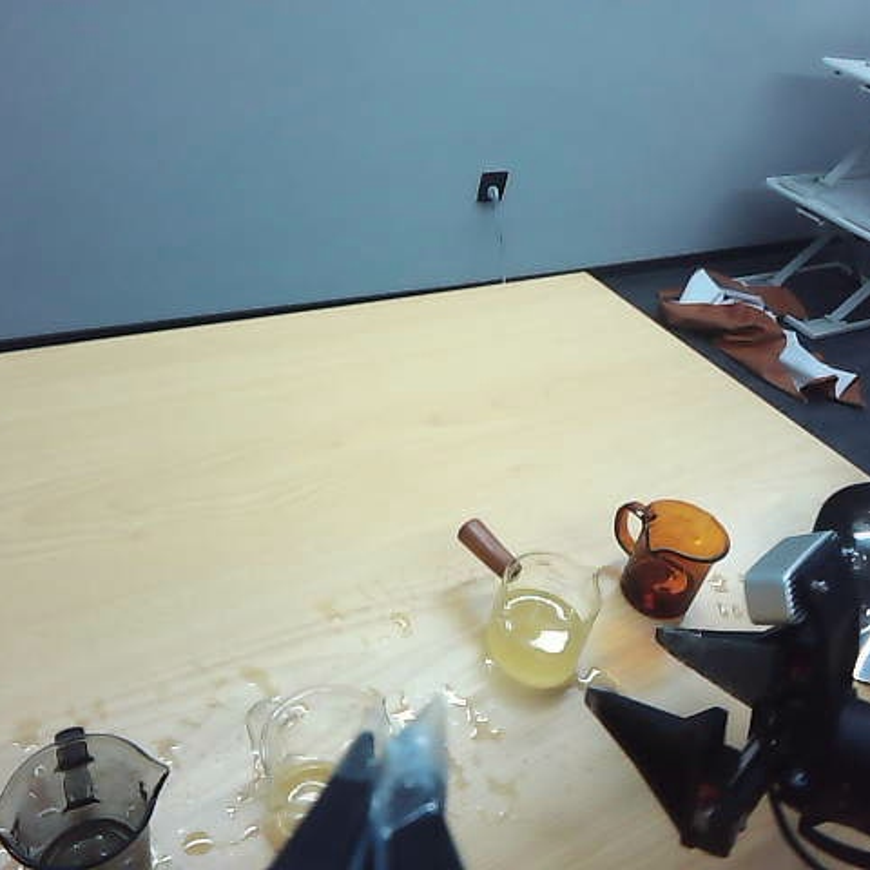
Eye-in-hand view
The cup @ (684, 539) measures 6.4 cm across.
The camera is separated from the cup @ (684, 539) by 53.9 cm.
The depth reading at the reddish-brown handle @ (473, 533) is 52.3 cm.
